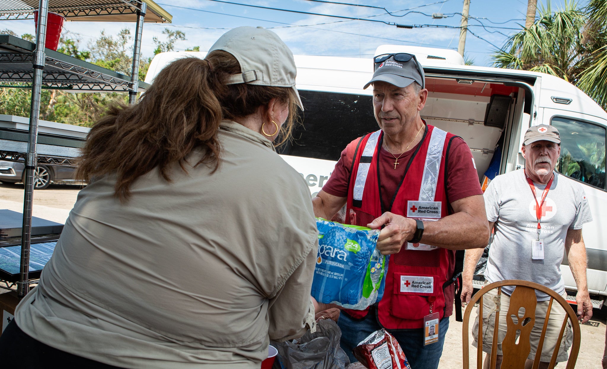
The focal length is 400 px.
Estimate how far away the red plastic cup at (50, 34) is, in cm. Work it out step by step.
Opposite edges: (50, 11), (50, 49)
True size ≈ 21.0 cm
Apparent size = 49 − 11 = 38 px
Distance = focal length × true size / apparent size = 400 × 21.0 / 38 = 221.1 cm
